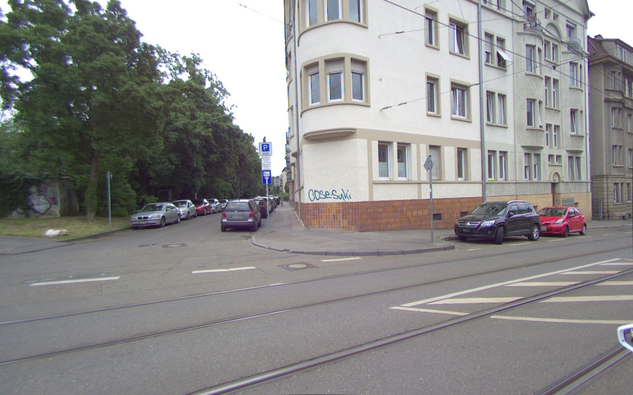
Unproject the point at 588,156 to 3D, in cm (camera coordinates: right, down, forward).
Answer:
(2410, -376, 2901)

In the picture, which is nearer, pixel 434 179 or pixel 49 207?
pixel 434 179

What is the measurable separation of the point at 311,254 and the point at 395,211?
6.77m

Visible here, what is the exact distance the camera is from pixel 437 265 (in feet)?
26.1

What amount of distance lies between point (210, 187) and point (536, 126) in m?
41.2

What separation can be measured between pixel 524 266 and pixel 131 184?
2840cm

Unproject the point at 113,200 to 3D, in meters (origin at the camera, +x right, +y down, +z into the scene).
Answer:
(-14.05, 0.03, 22.25)

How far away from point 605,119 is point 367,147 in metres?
27.6

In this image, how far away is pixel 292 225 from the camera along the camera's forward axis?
15.6 meters

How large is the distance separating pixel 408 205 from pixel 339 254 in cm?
723

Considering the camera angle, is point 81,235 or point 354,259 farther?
point 81,235

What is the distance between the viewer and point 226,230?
52.9 feet

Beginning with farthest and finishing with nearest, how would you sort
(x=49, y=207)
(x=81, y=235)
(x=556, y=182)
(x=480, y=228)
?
(x=556, y=182) > (x=49, y=207) > (x=81, y=235) > (x=480, y=228)

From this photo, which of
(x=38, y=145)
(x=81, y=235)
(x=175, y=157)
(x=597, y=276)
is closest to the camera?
(x=597, y=276)

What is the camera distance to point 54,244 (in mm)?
12128

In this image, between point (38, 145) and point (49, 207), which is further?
point (49, 207)

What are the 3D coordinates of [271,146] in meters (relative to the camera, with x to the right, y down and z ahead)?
(-2.17, -2.37, 14.89)

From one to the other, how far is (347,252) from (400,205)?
6.48m

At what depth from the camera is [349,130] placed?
13900 mm

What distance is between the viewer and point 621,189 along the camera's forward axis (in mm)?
30780

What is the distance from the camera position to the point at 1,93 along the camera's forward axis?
49.9 feet

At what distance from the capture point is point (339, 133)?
14031mm

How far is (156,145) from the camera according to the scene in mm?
18434
